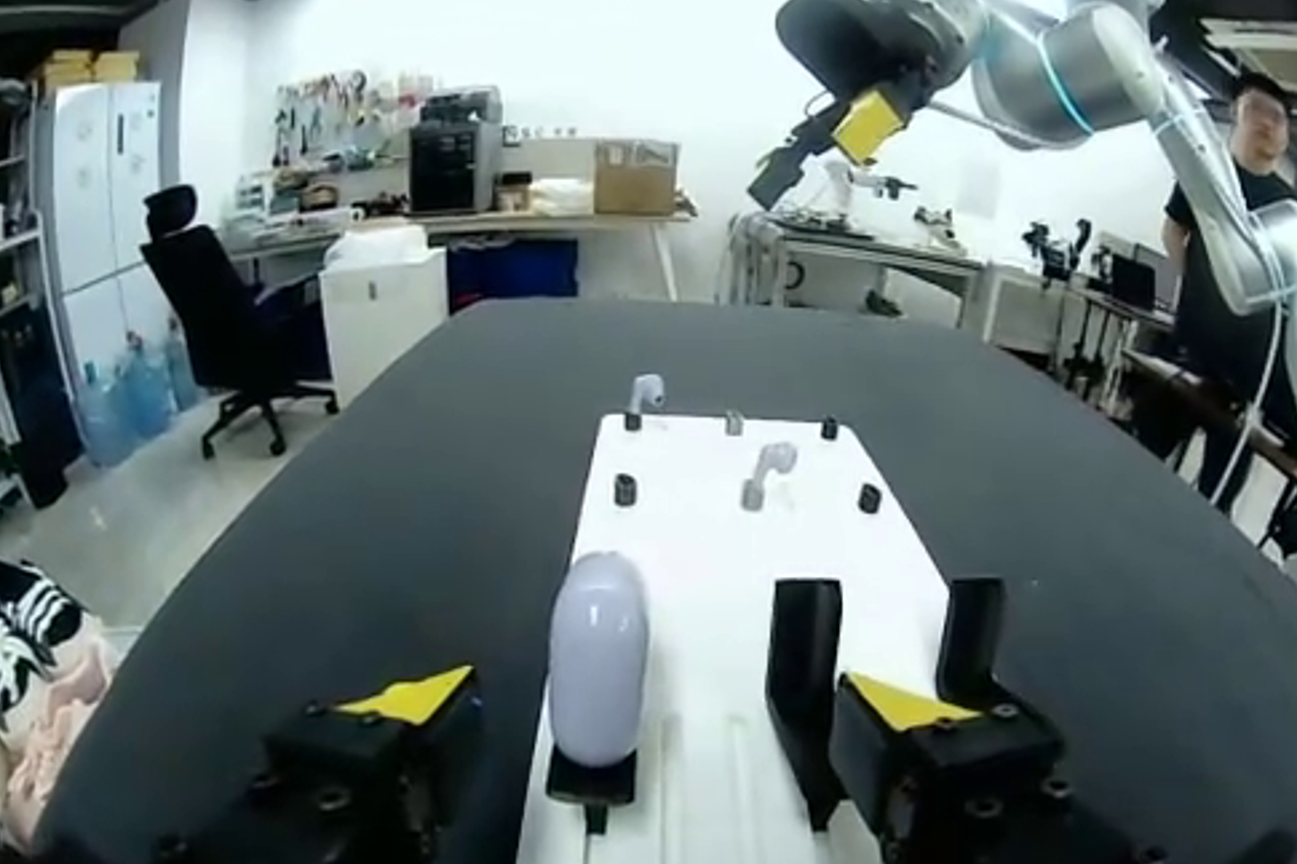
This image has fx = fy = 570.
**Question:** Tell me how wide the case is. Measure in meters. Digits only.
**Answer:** 0.022

